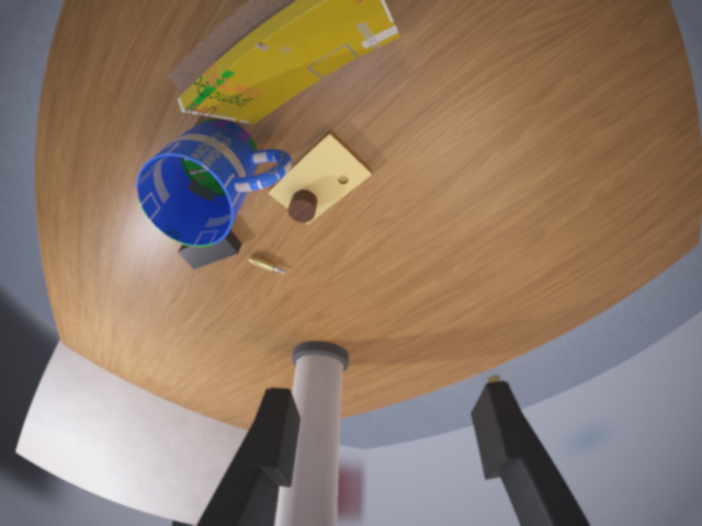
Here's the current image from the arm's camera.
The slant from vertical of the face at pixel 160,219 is 1°.
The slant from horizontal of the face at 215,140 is 88°.
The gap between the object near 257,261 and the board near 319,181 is 2.9 inches.
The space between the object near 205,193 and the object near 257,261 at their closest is 3.0 inches.
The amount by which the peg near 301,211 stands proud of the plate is 0.6 inches.
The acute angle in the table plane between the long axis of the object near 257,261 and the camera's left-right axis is 31°.
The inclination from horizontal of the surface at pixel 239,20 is 0°.
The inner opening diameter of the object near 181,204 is 3.0 inches.
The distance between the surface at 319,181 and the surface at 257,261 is 4.8 inches.
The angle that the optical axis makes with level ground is 45°.
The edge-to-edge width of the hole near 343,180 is 0.3 inches.
